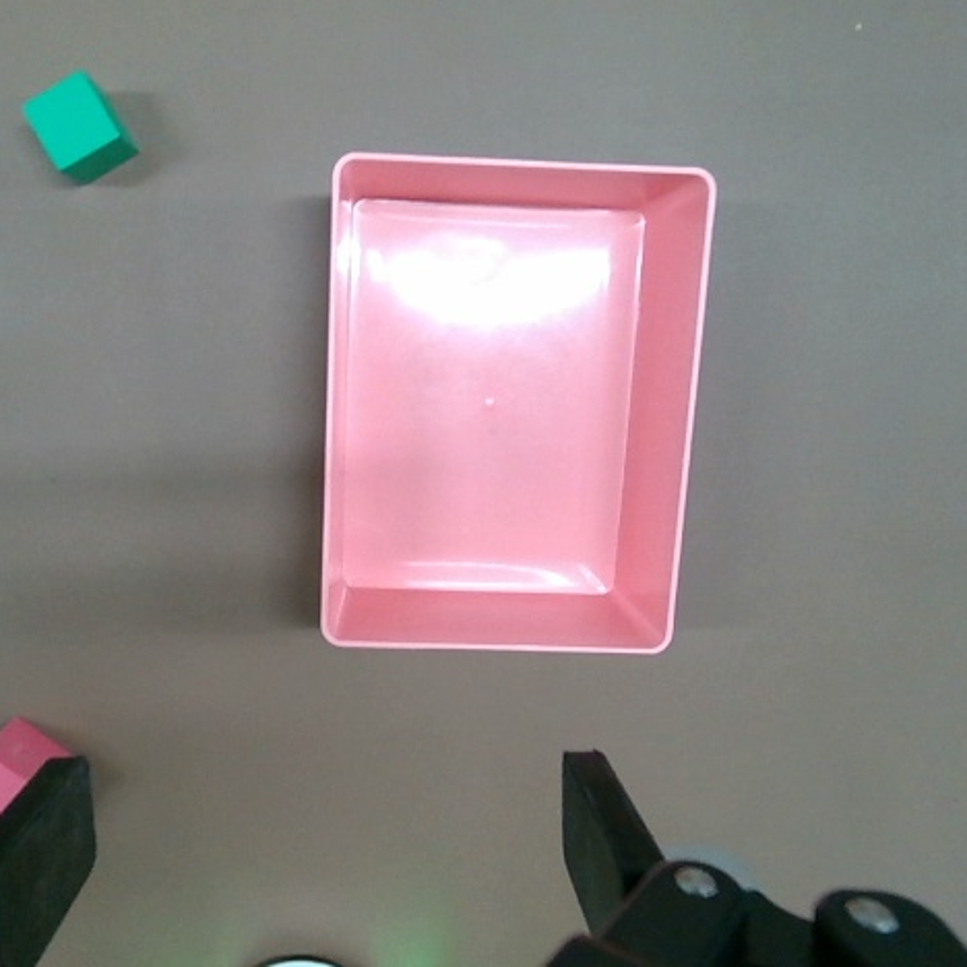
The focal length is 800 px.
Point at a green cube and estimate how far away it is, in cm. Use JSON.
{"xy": [83, 139], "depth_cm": 53.1}
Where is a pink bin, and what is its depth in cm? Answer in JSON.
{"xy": [515, 300], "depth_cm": 60.1}
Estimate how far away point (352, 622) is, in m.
0.57
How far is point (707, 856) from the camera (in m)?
0.69
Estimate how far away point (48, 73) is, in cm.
57.0
